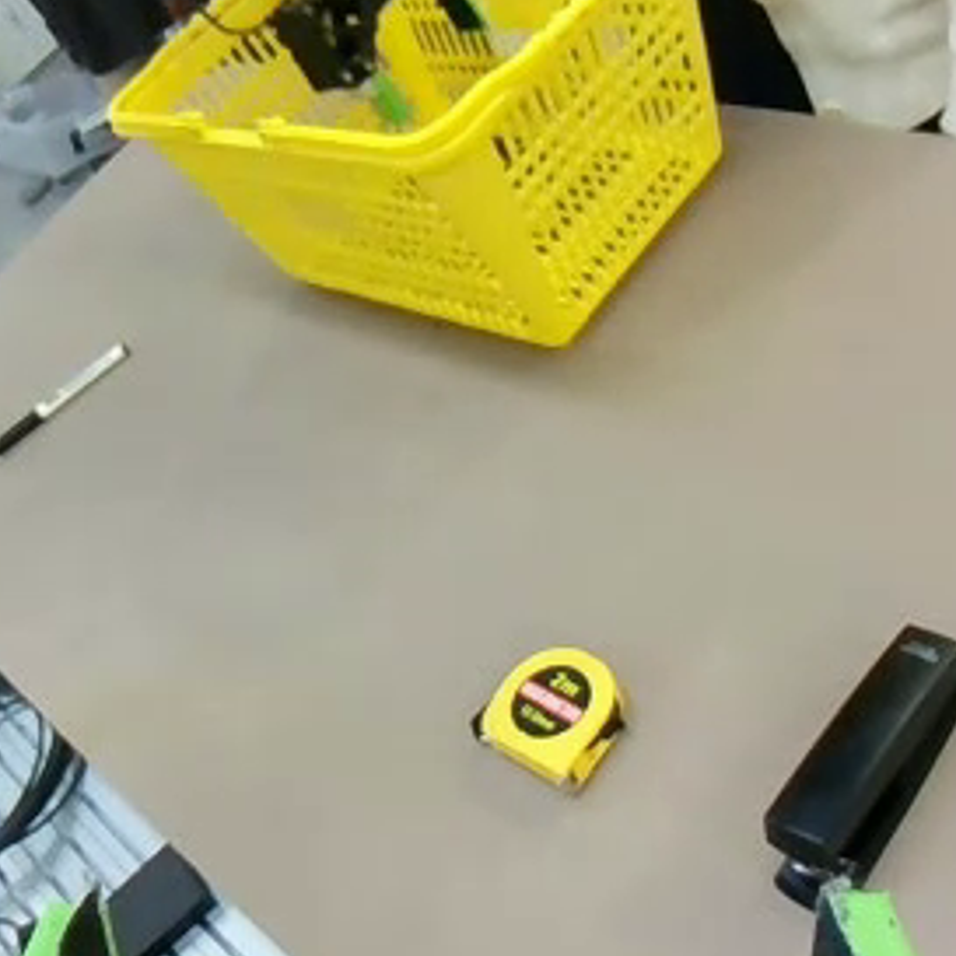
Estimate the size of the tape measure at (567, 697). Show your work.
Real span ≈ 5.8 cm
Edge pixels: (522, 762), (595, 658)
Span in the image = √((595 − 522)² + (762 − 658)²) = 127 px
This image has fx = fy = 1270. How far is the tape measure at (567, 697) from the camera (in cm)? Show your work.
Distance from the camera = focal length × real span / span in the image = 1270 × 5.8 / 127 = 58.0 cm
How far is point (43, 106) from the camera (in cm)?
391.2
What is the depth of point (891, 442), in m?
0.599
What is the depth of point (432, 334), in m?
0.815
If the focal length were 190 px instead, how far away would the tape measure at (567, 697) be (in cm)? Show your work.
Distance from the camera = focal length × real span / span in the image = 190 × 5.8 / 127 = 8.7 cm
